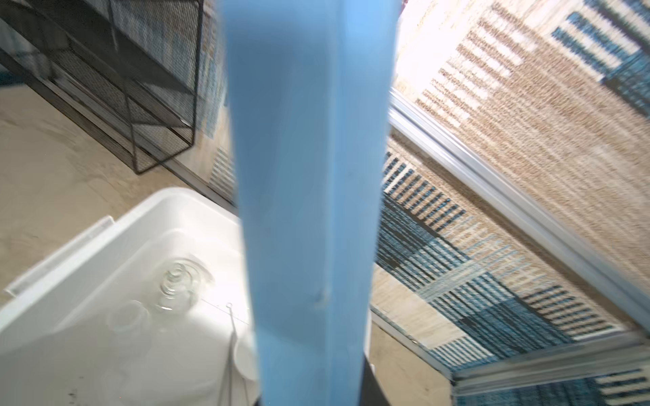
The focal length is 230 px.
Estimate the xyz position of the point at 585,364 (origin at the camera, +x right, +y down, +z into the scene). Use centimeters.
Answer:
(45.5, 26.6, 39.4)

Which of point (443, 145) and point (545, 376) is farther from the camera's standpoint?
point (545, 376)

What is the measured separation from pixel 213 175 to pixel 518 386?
2.553 ft

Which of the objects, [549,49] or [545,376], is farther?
[545,376]

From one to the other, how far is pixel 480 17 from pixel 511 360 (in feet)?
1.96

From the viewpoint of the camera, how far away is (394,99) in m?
0.28

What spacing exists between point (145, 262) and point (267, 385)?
0.33m

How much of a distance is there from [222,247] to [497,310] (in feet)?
1.69

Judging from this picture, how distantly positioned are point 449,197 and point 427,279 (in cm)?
18.6

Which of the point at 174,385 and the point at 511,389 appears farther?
the point at 511,389

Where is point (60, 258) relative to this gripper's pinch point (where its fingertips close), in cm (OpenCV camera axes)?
(-25.1, 0.3, 12.6)

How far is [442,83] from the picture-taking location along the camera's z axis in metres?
0.29

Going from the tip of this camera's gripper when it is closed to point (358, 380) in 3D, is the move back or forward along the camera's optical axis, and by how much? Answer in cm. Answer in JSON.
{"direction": "back", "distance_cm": 3.3}

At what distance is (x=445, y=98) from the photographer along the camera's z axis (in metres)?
0.30

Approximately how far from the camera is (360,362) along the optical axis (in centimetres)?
6.8

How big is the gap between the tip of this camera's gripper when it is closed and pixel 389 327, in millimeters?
547

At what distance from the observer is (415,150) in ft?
1.16

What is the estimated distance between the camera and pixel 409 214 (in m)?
0.41

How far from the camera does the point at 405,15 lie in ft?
0.89

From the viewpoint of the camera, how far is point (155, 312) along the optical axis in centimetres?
35.3

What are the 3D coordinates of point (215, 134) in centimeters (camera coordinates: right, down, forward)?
(-22.2, -12.9, 48.2)

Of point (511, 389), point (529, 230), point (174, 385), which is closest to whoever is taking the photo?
point (529, 230)

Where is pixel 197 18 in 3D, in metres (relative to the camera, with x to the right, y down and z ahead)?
(-0.203, -0.278, 0.375)

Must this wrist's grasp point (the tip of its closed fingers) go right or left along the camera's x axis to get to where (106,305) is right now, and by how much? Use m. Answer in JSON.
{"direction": "left", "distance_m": 0.255}

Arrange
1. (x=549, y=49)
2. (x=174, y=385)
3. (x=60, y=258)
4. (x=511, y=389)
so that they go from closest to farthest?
(x=60, y=258) → (x=549, y=49) → (x=174, y=385) → (x=511, y=389)

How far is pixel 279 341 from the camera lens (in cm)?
6.1

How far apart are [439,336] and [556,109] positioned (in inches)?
18.83
